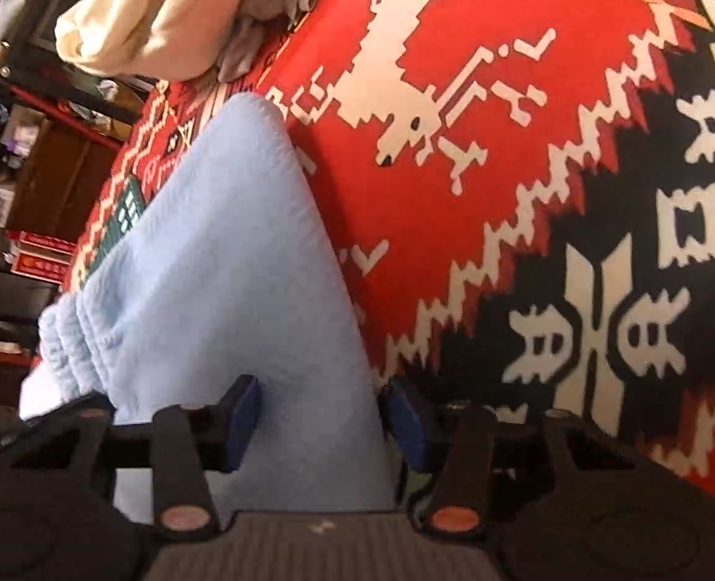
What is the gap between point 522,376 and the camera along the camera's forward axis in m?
0.142

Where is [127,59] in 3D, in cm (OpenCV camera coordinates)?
(-15.7, -16.0, 26.0)

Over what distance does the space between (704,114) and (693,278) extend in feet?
0.183

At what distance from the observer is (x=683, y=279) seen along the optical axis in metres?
0.113

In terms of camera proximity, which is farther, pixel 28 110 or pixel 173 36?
pixel 28 110

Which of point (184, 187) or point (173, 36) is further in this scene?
point (173, 36)

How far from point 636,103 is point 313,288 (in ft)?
0.433

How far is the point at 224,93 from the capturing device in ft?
1.011

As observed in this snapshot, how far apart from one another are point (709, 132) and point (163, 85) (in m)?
0.462

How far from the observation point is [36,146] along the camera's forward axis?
1.330 metres

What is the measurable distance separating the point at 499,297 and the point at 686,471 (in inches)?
3.42

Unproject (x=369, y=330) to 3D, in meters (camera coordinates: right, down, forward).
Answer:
(0.005, 0.016, 0.185)

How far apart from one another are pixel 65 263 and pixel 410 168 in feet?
7.082

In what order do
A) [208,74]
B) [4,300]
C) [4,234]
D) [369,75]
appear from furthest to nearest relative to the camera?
[4,300] > [4,234] > [208,74] > [369,75]

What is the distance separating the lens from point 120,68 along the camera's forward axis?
269mm

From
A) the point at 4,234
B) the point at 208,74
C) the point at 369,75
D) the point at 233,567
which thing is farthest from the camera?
the point at 4,234

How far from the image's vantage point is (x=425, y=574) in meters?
0.047

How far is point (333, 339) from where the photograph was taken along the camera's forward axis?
144mm

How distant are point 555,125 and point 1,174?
1.978 meters

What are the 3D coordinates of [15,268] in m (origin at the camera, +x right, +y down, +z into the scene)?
(-1.572, -0.095, 1.688)

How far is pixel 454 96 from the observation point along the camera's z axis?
0.178m

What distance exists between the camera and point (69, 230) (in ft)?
5.441

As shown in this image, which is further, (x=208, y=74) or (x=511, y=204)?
(x=208, y=74)
